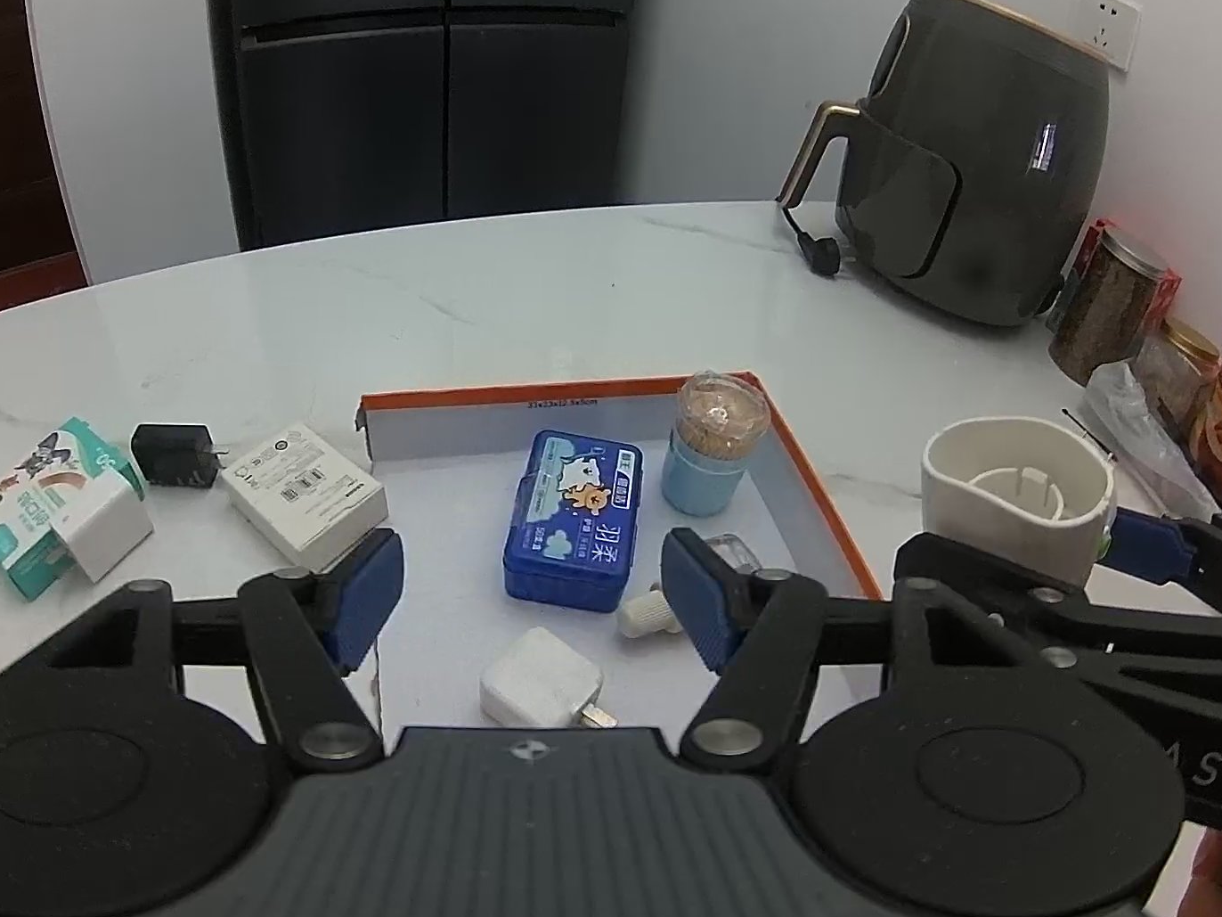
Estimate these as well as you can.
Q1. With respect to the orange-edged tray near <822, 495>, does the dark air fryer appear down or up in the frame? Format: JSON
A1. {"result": "up"}

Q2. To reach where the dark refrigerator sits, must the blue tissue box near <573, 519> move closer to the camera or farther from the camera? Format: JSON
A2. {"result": "farther"}

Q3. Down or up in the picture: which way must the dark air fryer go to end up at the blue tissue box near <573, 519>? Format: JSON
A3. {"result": "down"}

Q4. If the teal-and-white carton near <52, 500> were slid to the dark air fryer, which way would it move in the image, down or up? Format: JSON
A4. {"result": "up"}

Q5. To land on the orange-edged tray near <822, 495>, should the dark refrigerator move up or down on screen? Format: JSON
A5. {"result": "down"}

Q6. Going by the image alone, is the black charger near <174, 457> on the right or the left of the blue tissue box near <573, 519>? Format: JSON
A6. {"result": "left"}

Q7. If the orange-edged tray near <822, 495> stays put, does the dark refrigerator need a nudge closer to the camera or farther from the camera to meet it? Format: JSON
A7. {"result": "closer"}

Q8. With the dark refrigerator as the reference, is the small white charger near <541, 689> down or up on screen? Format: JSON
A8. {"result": "down"}

